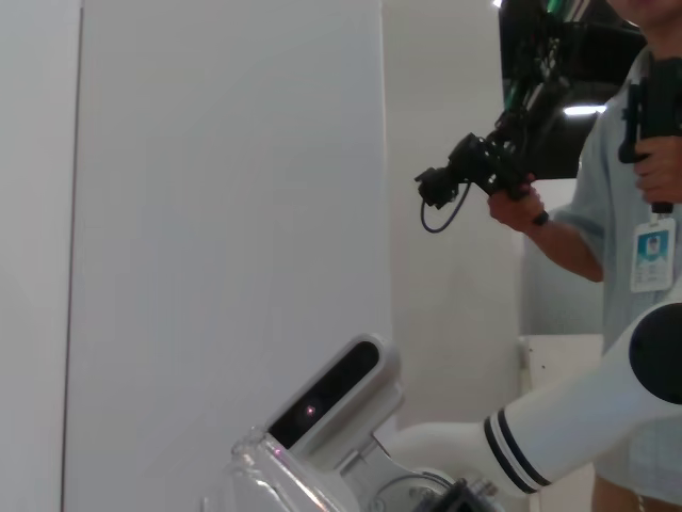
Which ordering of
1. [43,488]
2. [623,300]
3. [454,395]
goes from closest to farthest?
[43,488] < [623,300] < [454,395]

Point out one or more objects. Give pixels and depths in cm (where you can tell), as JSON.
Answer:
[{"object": "person", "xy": [629, 213], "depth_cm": 104.2}, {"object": "glasses", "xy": [256, 469]}]

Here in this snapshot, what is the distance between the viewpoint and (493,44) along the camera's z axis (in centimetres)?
186.5

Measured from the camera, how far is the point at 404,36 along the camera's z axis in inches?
72.98

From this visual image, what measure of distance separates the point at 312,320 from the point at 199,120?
0.985 ft

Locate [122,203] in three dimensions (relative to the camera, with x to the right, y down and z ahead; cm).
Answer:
(-27.2, -7.2, 83.8)

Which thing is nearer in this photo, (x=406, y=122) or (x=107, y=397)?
(x=107, y=397)

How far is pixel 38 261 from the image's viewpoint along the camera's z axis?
2.506 feet

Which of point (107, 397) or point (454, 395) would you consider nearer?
point (107, 397)

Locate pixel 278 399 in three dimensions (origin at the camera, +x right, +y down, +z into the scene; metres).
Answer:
(-0.068, 0.173, 0.800)

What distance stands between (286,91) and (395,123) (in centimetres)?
99.5

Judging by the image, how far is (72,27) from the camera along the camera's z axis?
0.852 m

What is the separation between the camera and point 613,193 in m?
1.075

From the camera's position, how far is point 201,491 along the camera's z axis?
2.579 ft

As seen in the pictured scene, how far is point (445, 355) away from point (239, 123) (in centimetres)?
104.0

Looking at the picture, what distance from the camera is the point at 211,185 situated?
33.06 inches

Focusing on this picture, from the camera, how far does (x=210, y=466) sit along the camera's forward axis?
79.0 centimetres

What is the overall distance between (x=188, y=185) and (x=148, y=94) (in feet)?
0.431
